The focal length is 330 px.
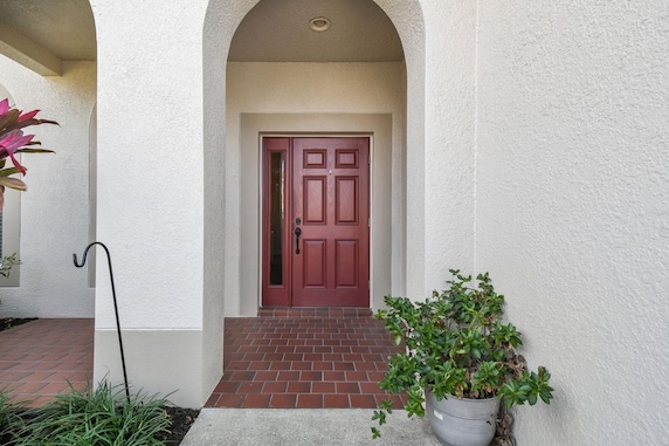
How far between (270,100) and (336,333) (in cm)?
277

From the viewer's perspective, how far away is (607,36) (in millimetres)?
1203

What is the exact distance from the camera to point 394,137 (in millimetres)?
3976

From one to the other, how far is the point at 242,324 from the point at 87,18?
11.3ft

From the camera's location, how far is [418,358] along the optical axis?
1719mm

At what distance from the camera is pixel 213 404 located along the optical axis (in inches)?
81.9

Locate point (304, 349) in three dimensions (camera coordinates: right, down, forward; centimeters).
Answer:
(-27, 113, 294)

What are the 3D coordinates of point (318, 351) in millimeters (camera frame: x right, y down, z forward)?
(-140, 1131, 2890)

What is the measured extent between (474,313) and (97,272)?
2243mm

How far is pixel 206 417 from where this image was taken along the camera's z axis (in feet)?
6.42

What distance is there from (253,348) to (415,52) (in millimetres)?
2702

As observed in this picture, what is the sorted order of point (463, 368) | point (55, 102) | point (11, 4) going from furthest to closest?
1. point (55, 102)
2. point (11, 4)
3. point (463, 368)

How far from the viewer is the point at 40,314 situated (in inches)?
150

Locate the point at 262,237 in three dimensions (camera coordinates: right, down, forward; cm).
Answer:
(-91, 18, 417)

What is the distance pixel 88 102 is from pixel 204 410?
3856mm

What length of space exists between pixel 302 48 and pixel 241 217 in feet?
6.63

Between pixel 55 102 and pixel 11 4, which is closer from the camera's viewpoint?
pixel 11 4

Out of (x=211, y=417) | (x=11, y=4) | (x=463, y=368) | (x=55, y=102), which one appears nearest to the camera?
(x=463, y=368)

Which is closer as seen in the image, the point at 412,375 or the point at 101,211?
the point at 412,375

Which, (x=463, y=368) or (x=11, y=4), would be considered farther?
(x=11, y=4)

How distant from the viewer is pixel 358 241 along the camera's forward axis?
4.22m

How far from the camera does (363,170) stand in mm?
4216

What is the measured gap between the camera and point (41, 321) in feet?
12.1
